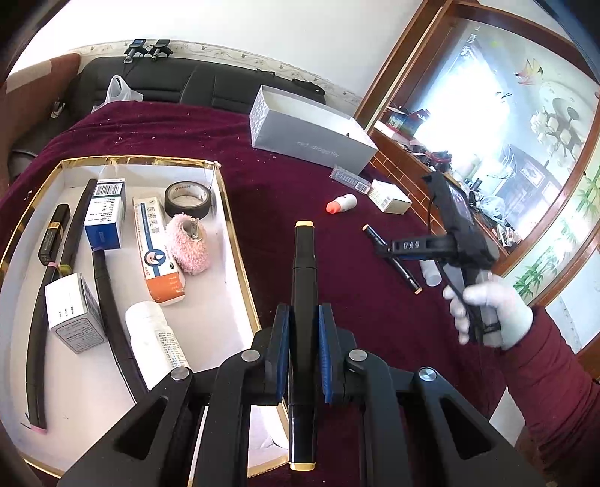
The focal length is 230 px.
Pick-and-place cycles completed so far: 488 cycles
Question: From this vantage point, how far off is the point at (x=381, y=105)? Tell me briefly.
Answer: 137.9 centimeters or so.

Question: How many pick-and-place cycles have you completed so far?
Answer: I have completed 488 pick-and-place cycles so far.

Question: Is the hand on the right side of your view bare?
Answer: No, it's gloved.

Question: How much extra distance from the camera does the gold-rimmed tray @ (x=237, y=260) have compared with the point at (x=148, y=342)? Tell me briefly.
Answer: by 6.9 centimeters

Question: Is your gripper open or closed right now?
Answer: Closed on an object.

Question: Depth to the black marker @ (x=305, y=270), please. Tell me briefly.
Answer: It's 13.0 centimeters away.

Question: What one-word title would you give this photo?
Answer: Sorting

